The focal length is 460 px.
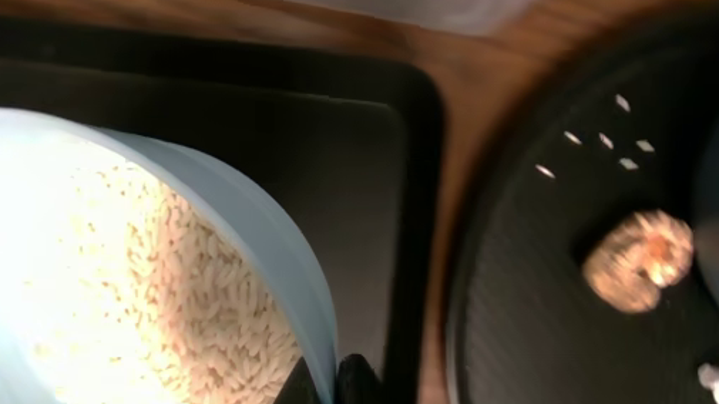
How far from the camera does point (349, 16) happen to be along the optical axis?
9.72 inches

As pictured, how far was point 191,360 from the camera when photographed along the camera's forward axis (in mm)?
119

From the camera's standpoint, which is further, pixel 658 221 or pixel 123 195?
pixel 658 221

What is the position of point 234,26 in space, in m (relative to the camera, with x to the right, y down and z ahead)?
(-0.065, -0.091, 0.239)

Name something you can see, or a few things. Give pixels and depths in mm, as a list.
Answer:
- light blue bowl (87, 286): 119 mm

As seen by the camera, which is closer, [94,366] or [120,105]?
[94,366]

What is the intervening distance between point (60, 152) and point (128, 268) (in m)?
0.033

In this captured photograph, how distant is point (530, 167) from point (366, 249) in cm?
9.8

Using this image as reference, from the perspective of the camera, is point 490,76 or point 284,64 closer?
point 284,64

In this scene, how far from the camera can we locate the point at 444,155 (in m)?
0.249

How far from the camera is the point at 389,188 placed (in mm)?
247

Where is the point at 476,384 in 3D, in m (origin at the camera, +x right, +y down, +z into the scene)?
(0.062, 0.098, 0.249)

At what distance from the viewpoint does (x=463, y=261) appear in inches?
9.68

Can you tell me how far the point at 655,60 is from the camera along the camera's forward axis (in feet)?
0.858

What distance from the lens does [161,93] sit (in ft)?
0.766

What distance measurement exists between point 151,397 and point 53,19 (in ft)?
0.684

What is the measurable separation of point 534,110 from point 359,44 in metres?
0.099

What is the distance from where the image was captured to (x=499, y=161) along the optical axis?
0.253 m
